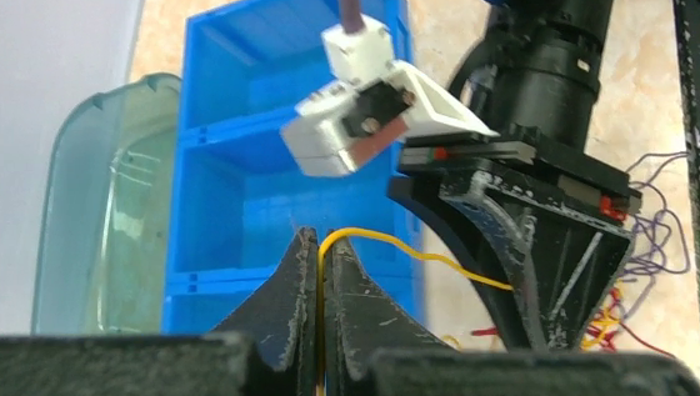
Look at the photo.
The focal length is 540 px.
(1) Now find how far the point at (183, 120) is from the point at (253, 15). (Unit: cm) Reply in plain English.
Solution: The distance from the point at (253, 15) to the point at (183, 120) is 14.1 centimeters.
(2) Of the point at (253, 15) and the point at (105, 175), which one is farther from the camera? Reply in plain English.
Solution: In this photo, of the point at (105, 175) and the point at (253, 15), the more distant one is the point at (105, 175).
(3) For the log: distance between the point at (218, 16) and the point at (530, 260) (cm)? Reply in plain English.
Solution: The Euclidean distance from the point at (218, 16) to the point at (530, 260) measures 47.9 centimeters.
(4) Depth reading at the point at (218, 16) (cm)? Reply in plain English.
Solution: The camera is separated from the point at (218, 16) by 59.0 centimeters.
(5) How far away does the point at (688, 35) sit from the point where this was shot (cm)? Reply in plain English.
Solution: From the look of it, the point at (688, 35) is 48.0 centimeters from the camera.
